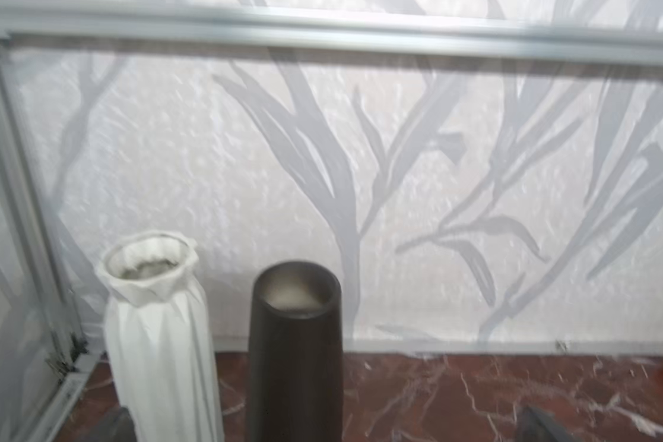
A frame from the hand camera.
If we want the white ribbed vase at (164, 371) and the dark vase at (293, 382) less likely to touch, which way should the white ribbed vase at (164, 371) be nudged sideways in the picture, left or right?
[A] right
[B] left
[B] left

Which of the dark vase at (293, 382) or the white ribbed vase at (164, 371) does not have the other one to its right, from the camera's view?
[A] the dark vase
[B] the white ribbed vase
[A] the dark vase

